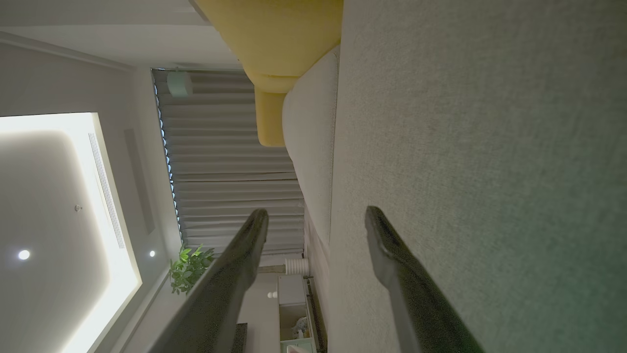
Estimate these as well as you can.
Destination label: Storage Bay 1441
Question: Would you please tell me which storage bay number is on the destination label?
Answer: Storage Bay 1441.

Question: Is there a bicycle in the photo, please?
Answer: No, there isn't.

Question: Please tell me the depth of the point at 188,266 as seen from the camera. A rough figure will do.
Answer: 3.2 metres

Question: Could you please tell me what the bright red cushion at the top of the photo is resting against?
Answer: The cushion at the top is actually yellow, and it rests against the grey upholstery.

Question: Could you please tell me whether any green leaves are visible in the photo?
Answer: Yes, there are green leaves toward the lower left of the photo.

